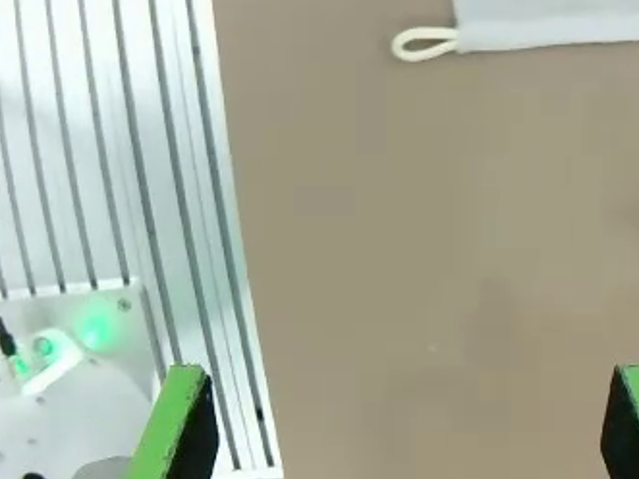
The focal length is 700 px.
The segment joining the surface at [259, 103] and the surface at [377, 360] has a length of 16.8 centimetres.
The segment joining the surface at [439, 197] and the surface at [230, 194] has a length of 20.6 centimetres.
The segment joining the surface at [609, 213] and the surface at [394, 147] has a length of 13.5 centimetres.
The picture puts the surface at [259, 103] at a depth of 39.4 centimetres.
